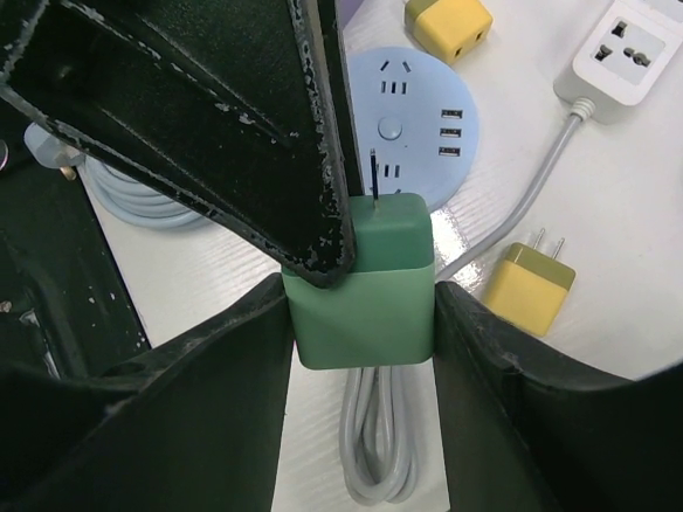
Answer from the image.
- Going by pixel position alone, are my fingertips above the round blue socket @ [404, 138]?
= no
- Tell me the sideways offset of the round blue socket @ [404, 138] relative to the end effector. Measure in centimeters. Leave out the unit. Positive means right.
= 2.2
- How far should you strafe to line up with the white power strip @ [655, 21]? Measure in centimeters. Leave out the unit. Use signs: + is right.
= 17.6
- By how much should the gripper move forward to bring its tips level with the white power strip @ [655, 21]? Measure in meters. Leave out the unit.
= 0.194
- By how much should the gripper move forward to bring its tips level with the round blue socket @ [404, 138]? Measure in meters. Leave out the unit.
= 0.140
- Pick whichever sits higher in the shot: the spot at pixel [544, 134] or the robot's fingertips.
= the spot at pixel [544, 134]
